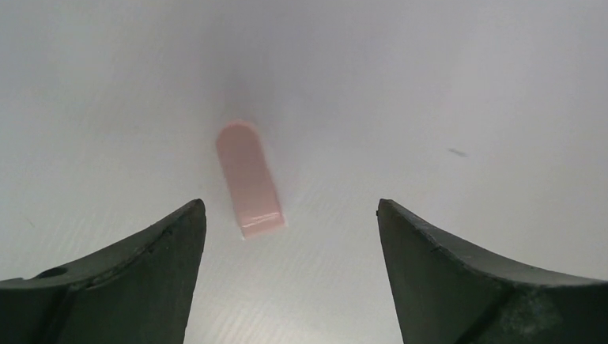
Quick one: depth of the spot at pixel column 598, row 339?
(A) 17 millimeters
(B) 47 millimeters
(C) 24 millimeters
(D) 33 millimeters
(B) 47 millimeters
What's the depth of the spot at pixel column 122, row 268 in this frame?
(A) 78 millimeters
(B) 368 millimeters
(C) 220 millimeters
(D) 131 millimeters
(A) 78 millimeters
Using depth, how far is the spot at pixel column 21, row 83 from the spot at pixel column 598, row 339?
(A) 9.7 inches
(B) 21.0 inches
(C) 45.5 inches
(A) 9.7 inches
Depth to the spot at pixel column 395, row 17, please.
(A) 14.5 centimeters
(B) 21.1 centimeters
(B) 21.1 centimeters
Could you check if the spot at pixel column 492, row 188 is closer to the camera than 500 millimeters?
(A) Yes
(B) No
(A) Yes
